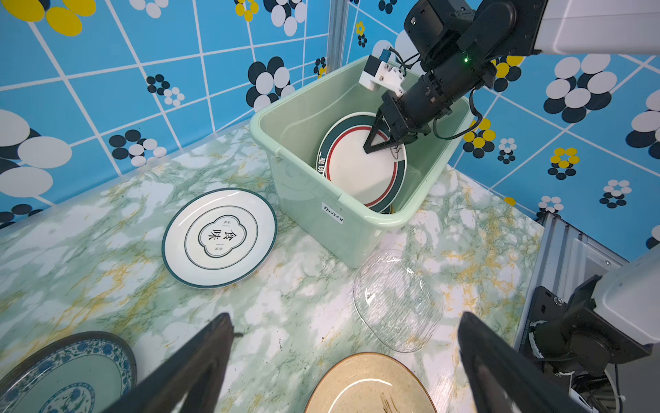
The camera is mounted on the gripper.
Which half of the photo, right or left, would you crop off to get rid of the white plate at <218, 238>?
left

Pulling the blue-patterned plate at <74, 377> to centre it in the picture: is the trailing edge its left or right side?
left

